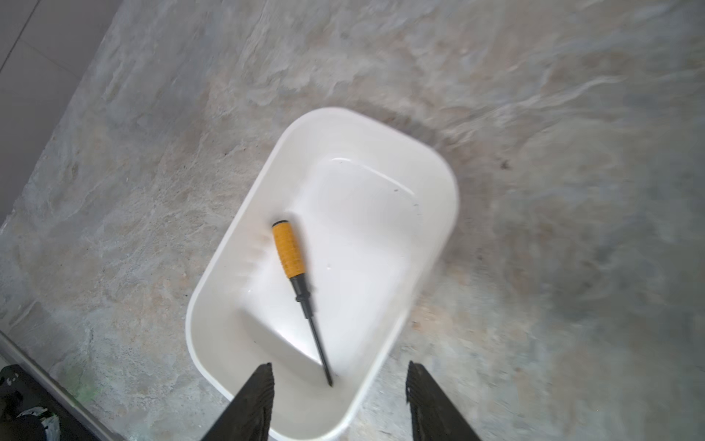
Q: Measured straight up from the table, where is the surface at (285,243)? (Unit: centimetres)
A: It's 1.8 cm up.
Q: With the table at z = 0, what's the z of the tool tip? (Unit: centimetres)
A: The drop is 16.3 cm.
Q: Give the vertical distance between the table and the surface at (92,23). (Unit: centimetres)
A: It's 0.0 cm up.
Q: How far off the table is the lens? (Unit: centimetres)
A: The camera is at 26.3 cm.
